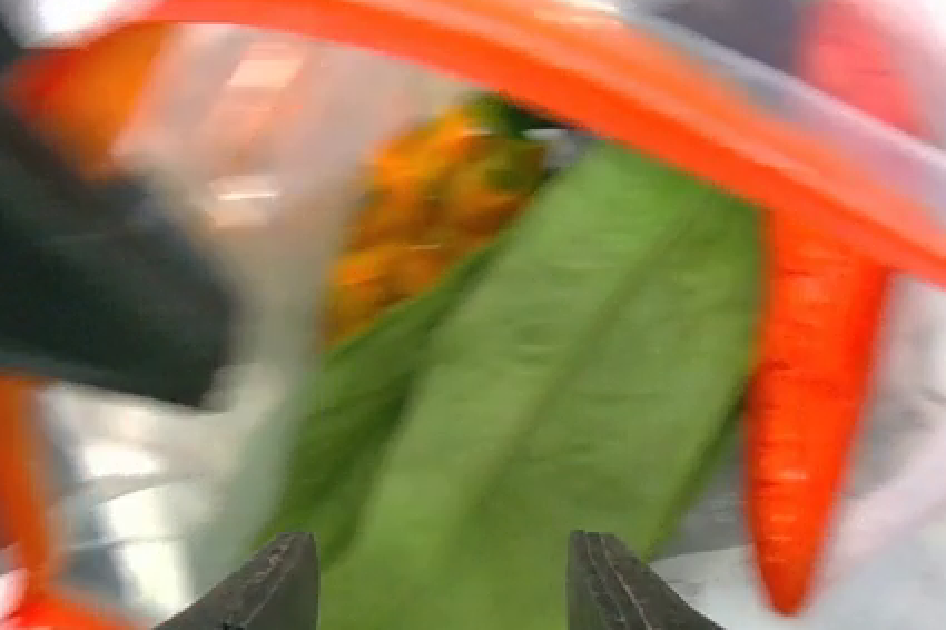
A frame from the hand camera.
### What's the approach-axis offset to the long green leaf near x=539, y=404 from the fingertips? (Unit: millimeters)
Roughly 66 mm ahead of the tips.

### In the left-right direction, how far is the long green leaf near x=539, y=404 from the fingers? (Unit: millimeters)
20 mm to the right, more or less.

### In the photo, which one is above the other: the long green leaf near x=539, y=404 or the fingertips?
In the photo, the long green leaf near x=539, y=404 is above the fingertips.

